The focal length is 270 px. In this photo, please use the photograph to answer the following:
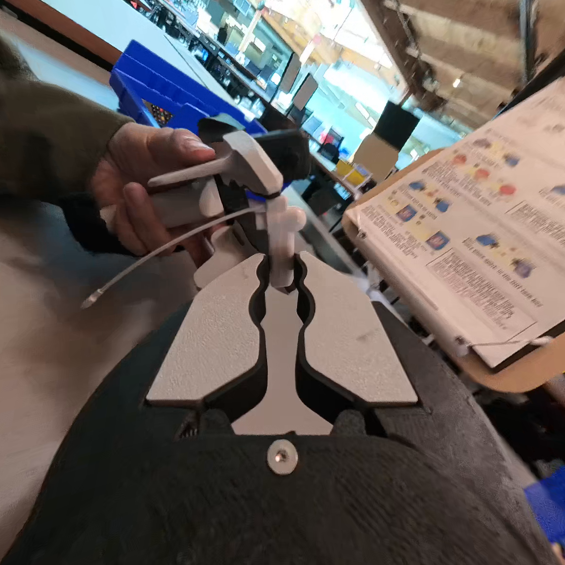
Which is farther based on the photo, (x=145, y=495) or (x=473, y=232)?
(x=473, y=232)

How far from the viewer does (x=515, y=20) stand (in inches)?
134.16

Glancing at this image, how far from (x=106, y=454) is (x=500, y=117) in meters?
0.632

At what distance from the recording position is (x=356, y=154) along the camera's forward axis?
2.007m

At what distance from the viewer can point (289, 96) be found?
3.399 meters

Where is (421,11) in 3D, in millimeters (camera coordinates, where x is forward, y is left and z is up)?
(4205, -2303, 4505)

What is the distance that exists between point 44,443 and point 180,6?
666.5cm

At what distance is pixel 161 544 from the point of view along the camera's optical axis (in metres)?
0.042

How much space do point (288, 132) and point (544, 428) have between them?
1990 millimetres

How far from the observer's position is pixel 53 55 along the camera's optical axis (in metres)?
0.427

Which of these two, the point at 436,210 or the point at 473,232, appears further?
the point at 436,210

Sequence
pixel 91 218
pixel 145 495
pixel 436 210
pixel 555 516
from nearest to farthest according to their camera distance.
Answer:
1. pixel 145 495
2. pixel 91 218
3. pixel 555 516
4. pixel 436 210

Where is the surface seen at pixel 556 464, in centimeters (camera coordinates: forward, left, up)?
(239.8, -240.8, -158.5)

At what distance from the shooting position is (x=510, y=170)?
0.389 metres

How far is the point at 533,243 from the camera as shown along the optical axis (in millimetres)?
344

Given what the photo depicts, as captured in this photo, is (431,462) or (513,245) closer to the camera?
(431,462)

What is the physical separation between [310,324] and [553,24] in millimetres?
5510

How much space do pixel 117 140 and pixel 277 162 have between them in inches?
4.96

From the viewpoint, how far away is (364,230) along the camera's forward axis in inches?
16.15

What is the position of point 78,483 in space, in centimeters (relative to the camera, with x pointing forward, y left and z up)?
(5.1, 3.8, -3.7)

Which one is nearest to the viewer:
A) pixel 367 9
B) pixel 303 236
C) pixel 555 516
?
pixel 555 516

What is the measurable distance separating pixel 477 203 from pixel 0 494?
525mm

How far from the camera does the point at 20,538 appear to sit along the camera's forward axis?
0.045m
